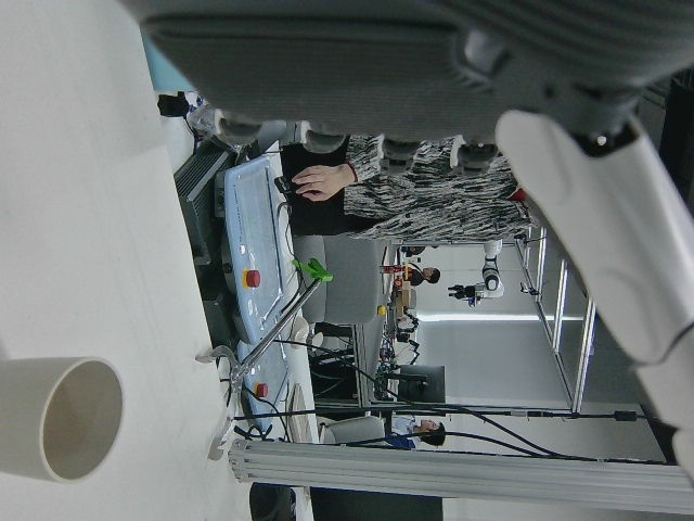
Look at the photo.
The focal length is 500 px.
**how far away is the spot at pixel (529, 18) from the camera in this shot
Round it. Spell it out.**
six centimetres

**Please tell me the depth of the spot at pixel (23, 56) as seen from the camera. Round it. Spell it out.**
forty centimetres

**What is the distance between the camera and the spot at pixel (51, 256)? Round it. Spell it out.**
forty-three centimetres

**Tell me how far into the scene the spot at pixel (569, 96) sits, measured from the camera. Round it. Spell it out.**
eight centimetres

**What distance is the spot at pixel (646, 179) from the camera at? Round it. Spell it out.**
nine centimetres

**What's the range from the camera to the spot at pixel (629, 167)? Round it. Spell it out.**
nine centimetres

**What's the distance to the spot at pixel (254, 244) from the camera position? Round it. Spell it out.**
eighty-eight centimetres

